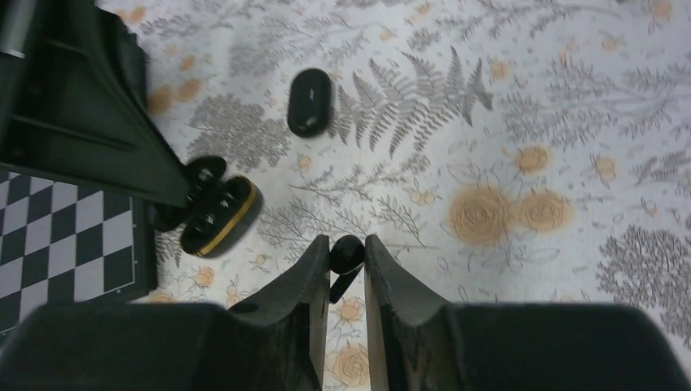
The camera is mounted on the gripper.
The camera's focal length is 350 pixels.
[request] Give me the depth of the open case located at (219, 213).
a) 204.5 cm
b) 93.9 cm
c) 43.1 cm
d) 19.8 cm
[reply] d) 19.8 cm
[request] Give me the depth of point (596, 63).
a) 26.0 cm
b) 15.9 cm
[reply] a) 26.0 cm
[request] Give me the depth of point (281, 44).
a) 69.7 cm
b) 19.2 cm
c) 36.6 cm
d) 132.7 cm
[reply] c) 36.6 cm
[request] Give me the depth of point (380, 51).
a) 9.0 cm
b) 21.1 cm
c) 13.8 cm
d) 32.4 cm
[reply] d) 32.4 cm
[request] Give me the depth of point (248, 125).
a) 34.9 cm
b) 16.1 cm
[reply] a) 34.9 cm
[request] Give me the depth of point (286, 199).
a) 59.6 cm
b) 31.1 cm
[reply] b) 31.1 cm
